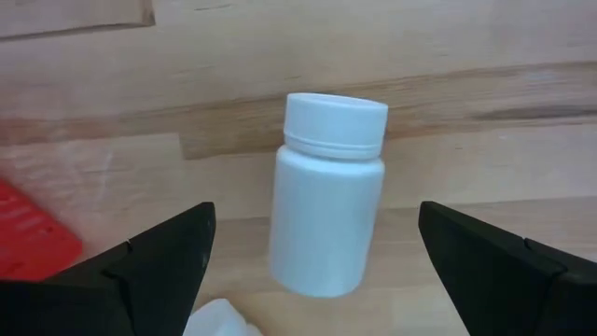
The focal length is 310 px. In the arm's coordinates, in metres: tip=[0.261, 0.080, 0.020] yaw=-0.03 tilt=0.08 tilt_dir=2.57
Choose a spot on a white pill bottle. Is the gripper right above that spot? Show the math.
White pill bottle: at (328, 219)
Spot straight below the gripper: (326, 217)
Error right in the image ≈ 0.001 m
Error up in the image ≈ 0.002 m
Image right, in the arm's axes = (cos(yaw), sin(yaw)) = (cos(-0.03), sin(-0.03)) = (1.000, -0.030)
Image up, in the arm's axes = (-sin(yaw), cos(yaw)) = (0.030, 1.000)
Move = error right × image right + error up × image up = 0.001 × (1.000, -0.030) + 0.002 × (0.030, 1.000) = (0.001, 0.002) m
Goal = tip + move = (0.261, 0.080) + (0.001, 0.002) = (0.262, 0.082) m
Length of the move = √(0.001² + 0.002²) = 0.002 m
Lined up (within 0.02 m)? 0.002 < 0.02, so yes
